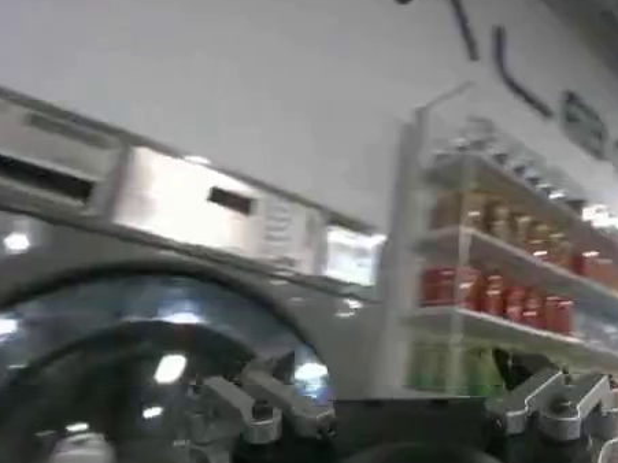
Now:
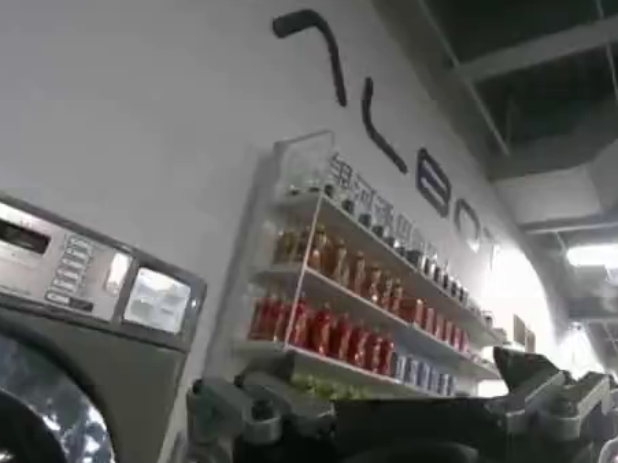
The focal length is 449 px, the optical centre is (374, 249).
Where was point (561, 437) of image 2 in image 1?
on the gripper
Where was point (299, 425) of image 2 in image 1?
on the gripper
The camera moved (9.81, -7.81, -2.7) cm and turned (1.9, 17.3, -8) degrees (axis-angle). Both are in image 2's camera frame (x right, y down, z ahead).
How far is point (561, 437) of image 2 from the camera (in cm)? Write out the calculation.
In image 1: it moves with the camera, so can't triangulate
Depth ≈ 13.5 cm
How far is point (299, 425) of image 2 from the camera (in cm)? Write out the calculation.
In image 1: it moves with the camera, so can't triangulate
Depth ≈ 13.3 cm
